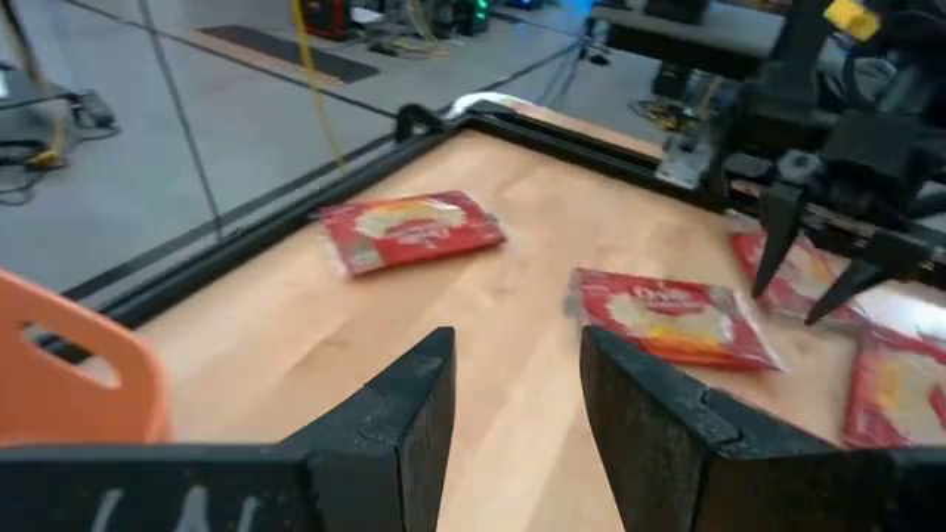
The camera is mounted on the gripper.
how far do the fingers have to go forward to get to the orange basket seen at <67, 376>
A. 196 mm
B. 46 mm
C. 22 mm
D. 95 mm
D
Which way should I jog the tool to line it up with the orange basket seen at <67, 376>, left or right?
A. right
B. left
B
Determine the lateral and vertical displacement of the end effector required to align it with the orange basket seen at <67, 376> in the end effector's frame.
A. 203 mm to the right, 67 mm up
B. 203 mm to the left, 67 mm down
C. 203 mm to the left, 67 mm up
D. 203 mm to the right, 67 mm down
B
